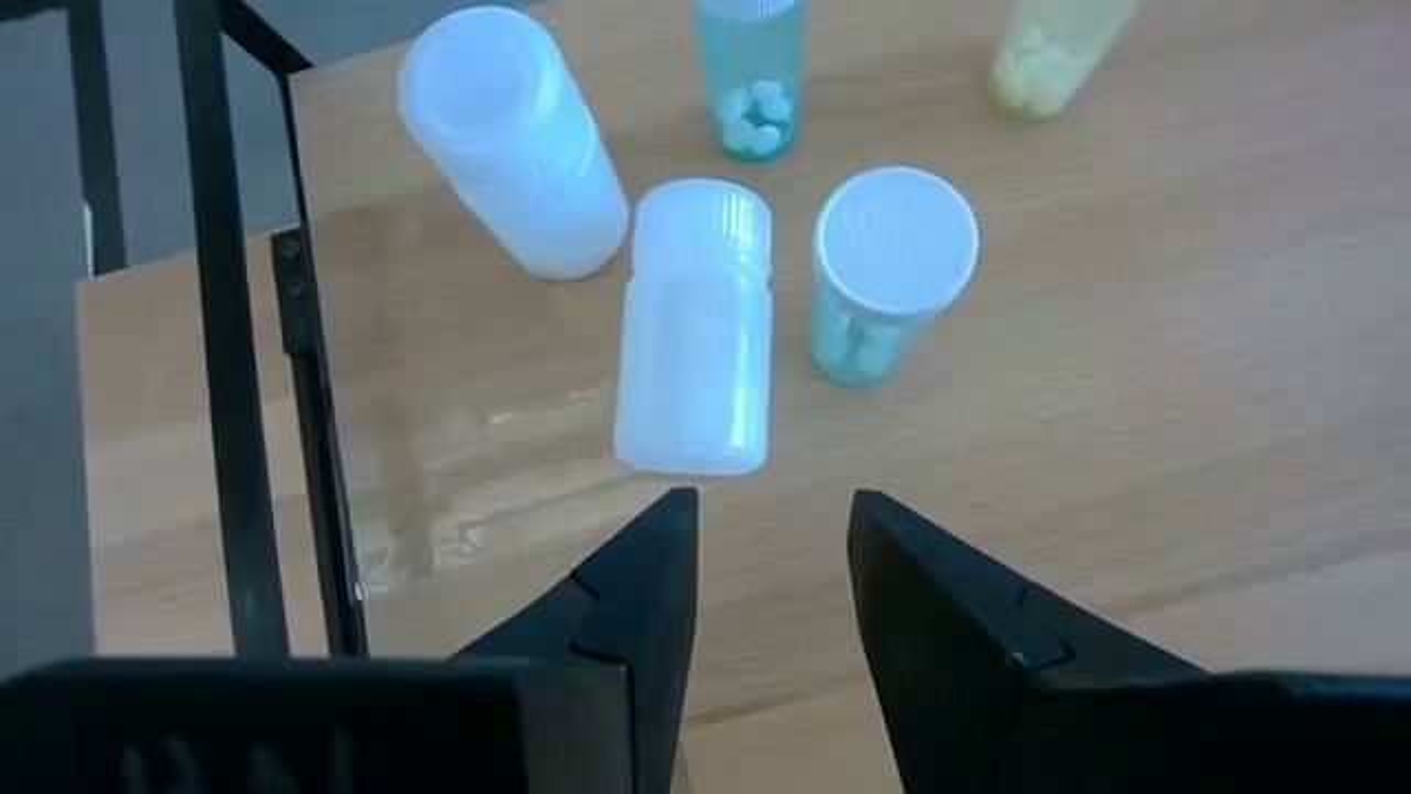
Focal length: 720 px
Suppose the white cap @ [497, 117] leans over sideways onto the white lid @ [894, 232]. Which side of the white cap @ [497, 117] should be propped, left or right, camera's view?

right

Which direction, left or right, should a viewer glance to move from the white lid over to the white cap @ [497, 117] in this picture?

left

